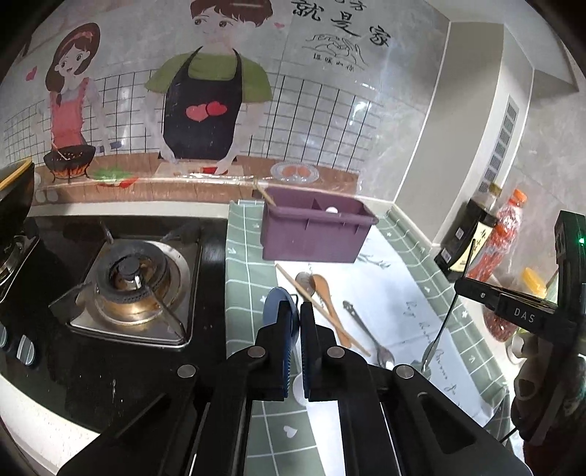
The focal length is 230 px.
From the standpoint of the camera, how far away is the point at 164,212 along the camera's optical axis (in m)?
0.431

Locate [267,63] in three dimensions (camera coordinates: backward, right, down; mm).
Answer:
(-337, -53, -367)

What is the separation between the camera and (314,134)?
46.0 centimetres

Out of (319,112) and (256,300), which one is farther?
(319,112)

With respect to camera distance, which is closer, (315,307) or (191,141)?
(315,307)

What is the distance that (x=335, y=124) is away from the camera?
0.450 metres

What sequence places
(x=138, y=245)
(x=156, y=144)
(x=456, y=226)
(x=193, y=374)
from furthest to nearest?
(x=456, y=226), (x=156, y=144), (x=138, y=245), (x=193, y=374)

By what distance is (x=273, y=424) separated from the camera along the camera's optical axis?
18.5cm

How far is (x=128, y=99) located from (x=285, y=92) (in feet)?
1.136

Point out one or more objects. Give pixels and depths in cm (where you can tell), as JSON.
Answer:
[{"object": "purple divided utensil box", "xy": [314, 230], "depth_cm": 36.7}, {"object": "wooden spoon", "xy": [327, 296], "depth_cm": 35.2}, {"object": "gas stove", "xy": [132, 289], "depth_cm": 24.3}, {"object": "green checked mat", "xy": [249, 293], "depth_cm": 31.8}, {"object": "blue rice paddle", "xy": [274, 306]}, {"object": "metal spoon", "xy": [366, 333], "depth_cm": 31.0}]

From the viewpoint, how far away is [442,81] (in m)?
0.369

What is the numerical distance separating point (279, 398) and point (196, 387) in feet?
0.095

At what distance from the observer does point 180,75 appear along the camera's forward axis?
1.011 ft

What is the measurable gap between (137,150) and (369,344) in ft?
1.945

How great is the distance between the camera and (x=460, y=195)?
39.6 centimetres

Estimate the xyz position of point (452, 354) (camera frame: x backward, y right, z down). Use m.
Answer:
(-0.294, 0.283, 0.190)

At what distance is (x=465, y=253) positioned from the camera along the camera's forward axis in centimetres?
40.4

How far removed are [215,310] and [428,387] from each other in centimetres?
27.6
